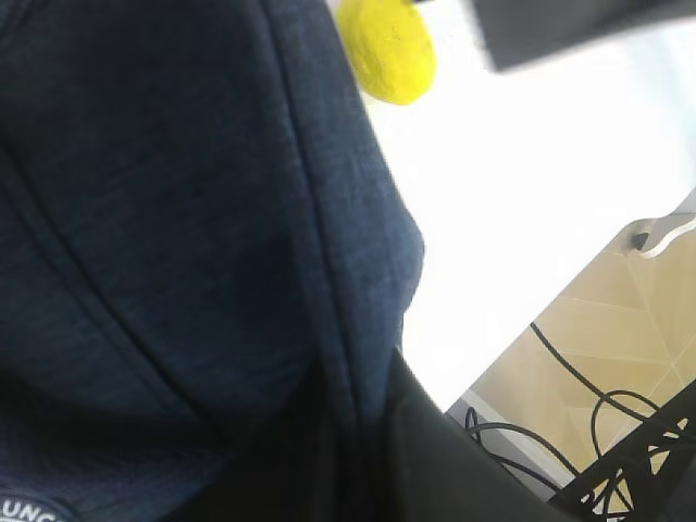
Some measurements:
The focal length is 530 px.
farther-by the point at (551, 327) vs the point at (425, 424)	136.5 cm
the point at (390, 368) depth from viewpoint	9.9 cm
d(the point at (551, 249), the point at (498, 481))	33.8 cm
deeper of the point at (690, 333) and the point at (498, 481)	the point at (690, 333)
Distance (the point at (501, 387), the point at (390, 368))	138.9 cm
